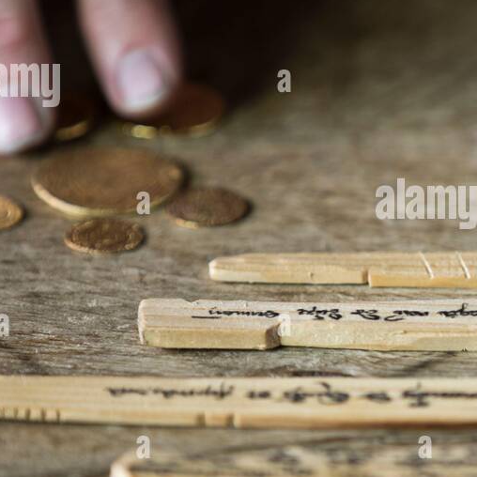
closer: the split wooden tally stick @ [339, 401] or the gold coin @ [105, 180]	split wooden tally stick
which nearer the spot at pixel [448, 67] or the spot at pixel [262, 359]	spot at pixel [262, 359]
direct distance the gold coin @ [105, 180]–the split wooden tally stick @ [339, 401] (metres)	0.109
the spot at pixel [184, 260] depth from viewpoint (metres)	0.446
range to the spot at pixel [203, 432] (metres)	0.392
